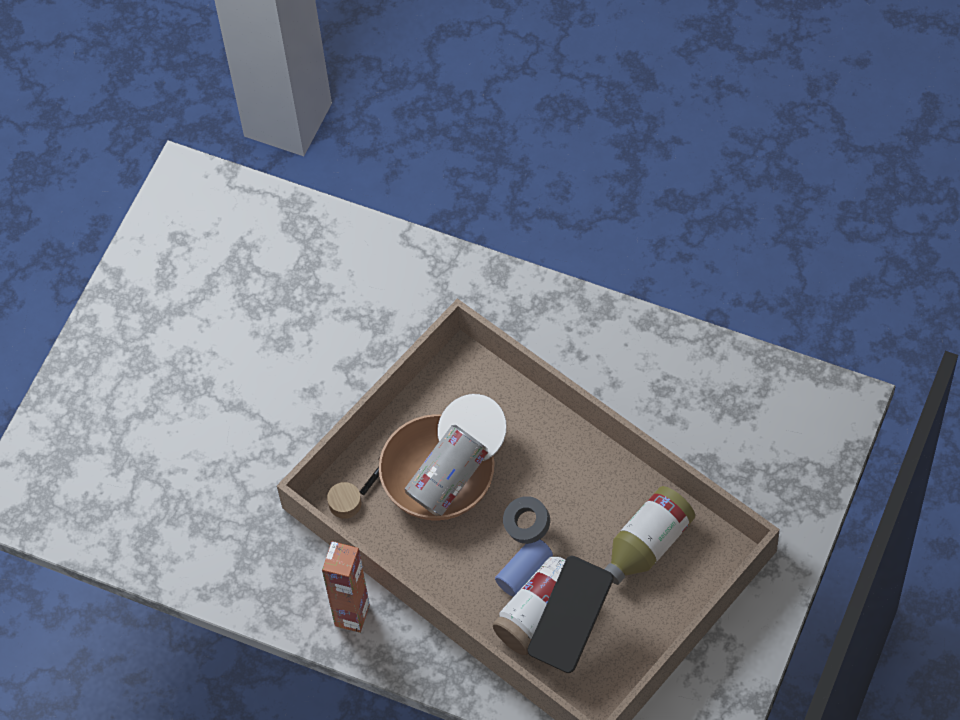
Q: what is distance of the cylinder at (344,500) to the camera
A: 12.6 feet
Q: Is the surface at (263,102) out past 10 feet from the camera?
A: yes
Q: Tell which is farther away: the phone at (570,614) or the surface at (393,91).
A: the surface at (393,91)
